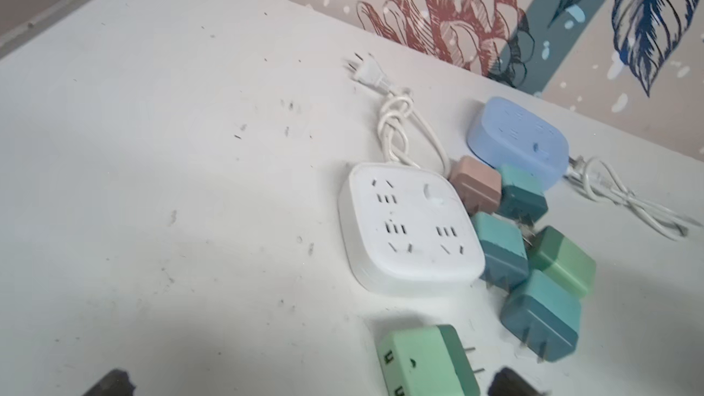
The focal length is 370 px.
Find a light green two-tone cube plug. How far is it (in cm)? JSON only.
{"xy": [424, 371], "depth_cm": 20.4}
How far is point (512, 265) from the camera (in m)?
0.28
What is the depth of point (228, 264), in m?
0.24
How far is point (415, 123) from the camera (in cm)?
40.5
